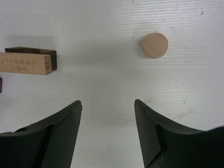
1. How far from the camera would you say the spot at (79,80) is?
Roughly 21.8cm from the viewpoint.
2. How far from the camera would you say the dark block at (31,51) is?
Roughly 20.0cm from the viewpoint.
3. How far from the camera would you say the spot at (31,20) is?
Roughly 19.7cm from the viewpoint.
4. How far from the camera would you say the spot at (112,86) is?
Roughly 21.4cm from the viewpoint.
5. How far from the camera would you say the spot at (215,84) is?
Roughly 19.1cm from the viewpoint.
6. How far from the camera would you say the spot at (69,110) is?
Roughly 11.1cm from the viewpoint.
